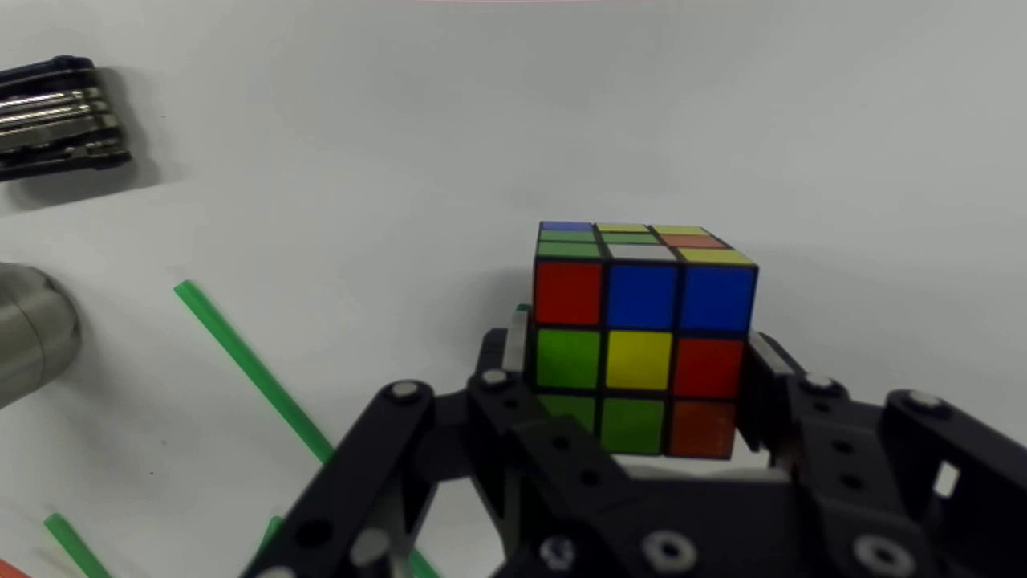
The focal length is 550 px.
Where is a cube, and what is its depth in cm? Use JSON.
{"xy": [643, 287], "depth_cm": 14.3}
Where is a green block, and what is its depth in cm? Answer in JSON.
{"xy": [568, 348], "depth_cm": 14.9}
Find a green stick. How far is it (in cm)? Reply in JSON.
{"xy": [69, 540], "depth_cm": 35.5}
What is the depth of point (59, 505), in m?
0.349
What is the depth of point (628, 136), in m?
0.215
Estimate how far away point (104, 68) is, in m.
0.238
